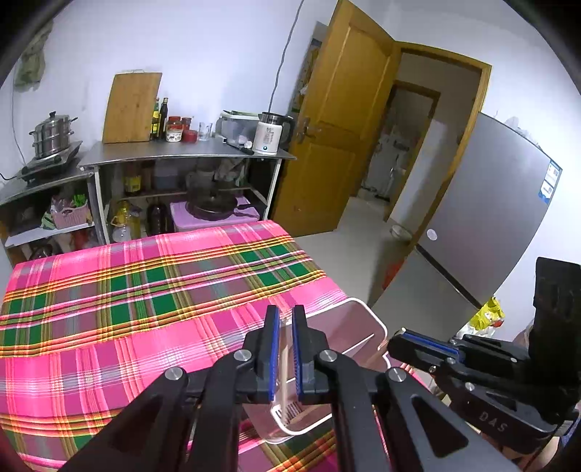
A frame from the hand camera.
Say how far the spot at [268, 225] is from the wooden door at [345, 119]. A rough figure will do.
1.26 m

What distance separates the spot at [419, 95] from the camera? A rough figure will do.
2.16 m

Estimate the camera's range to the kettle at [270, 132]. A rough figure will do.
1.08 m

What's the z-distance of the wooden door at [345, 119] from the camera? A rough figure will do.
1.37 m

In three-dimensional space, how far apart are the kettle at [270, 132] and the pale pink utensil holder at [374, 322]? A rough figure will do.
1.13 m

Looking at this photo, is the spot at [156, 129] or the pale pink utensil holder at [374, 322] farther from where the picture was taken?
the spot at [156, 129]

Estimate how far from the lens the spot at [348, 77] is. A rough figure will do.
1.12 m

